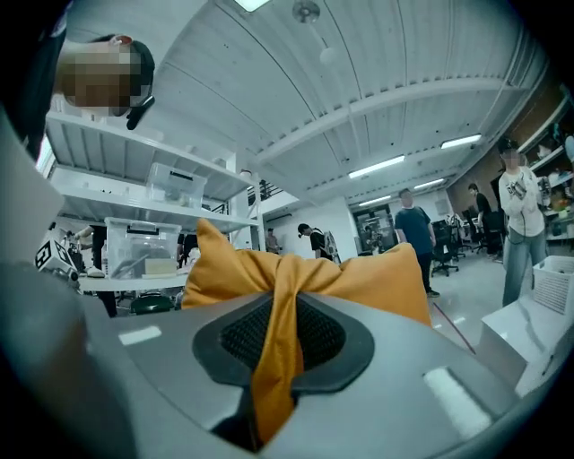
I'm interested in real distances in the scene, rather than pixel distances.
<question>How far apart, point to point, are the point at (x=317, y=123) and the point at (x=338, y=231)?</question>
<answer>approx. 344.0 centimeters</answer>
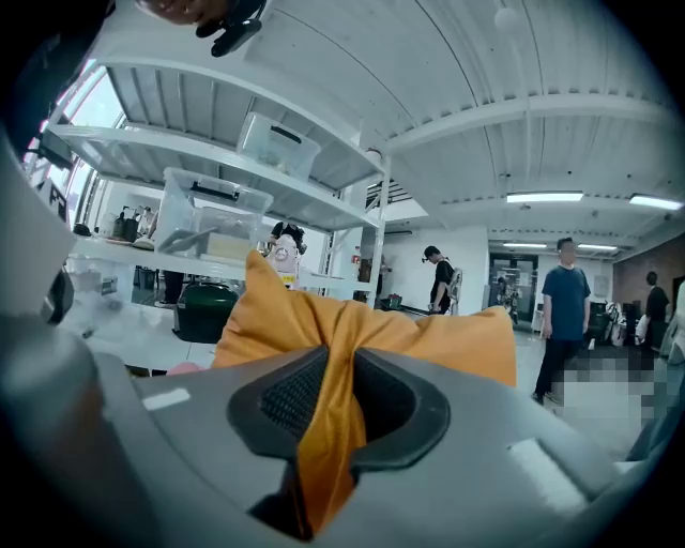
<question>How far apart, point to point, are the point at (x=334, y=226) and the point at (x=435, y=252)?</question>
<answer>approx. 158.0 centimeters</answer>
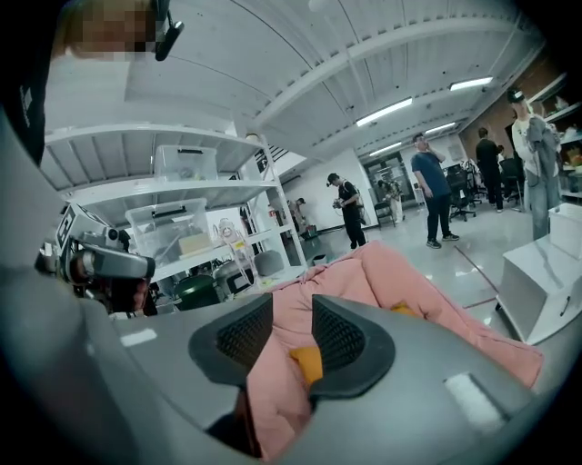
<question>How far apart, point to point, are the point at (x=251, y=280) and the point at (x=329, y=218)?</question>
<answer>approx. 422.6 centimeters</answer>
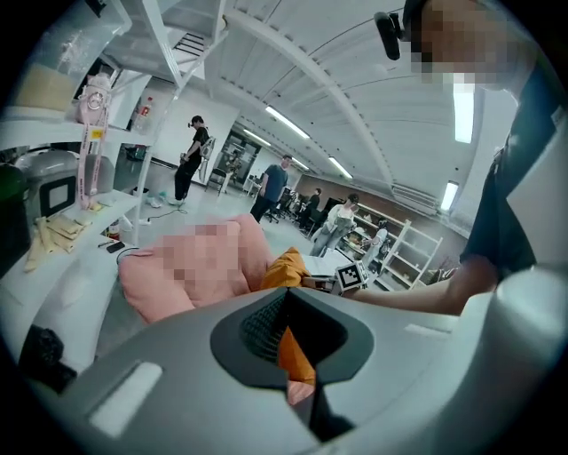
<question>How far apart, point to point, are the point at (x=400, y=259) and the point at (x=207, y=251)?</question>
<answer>approx. 461.3 centimeters</answer>
